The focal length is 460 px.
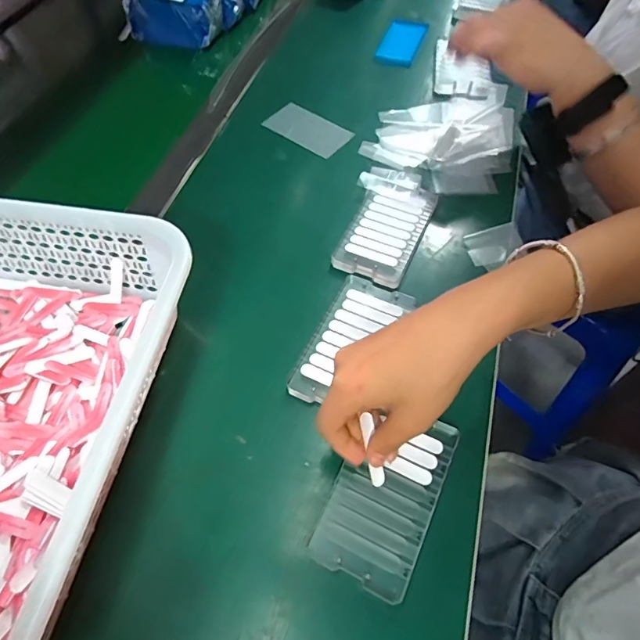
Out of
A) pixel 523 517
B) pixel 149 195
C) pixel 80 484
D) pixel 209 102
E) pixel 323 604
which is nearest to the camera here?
pixel 80 484

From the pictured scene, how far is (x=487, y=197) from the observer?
0.481 m

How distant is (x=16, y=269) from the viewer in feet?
1.373

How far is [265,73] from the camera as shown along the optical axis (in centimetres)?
60.7

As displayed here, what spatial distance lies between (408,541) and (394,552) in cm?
1.1

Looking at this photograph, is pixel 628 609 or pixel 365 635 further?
pixel 628 609

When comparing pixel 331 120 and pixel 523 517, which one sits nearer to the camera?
pixel 523 517

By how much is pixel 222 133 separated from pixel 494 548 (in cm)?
54.3

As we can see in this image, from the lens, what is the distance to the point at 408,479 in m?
0.321

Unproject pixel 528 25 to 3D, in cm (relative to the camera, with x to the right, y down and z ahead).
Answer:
(18.7, -26.4, 41.2)

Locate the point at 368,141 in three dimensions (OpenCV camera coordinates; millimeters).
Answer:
(56, -205, 528)

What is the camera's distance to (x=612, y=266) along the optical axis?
297 millimetres

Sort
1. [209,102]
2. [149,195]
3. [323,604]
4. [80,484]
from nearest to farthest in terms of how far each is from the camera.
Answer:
[80,484] → [323,604] → [149,195] → [209,102]

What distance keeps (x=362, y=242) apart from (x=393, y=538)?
0.842 feet

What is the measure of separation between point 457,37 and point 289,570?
1.594ft

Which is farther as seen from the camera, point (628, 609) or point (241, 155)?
point (241, 155)

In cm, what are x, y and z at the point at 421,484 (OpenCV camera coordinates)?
(7.0, 11.4, 31.9)

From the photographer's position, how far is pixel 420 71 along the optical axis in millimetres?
599

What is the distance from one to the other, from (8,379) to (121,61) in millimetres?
539

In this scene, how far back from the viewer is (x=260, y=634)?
28.6cm

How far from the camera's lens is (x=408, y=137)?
0.532m

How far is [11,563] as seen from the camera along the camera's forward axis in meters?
0.280

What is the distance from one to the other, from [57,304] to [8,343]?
0.161ft
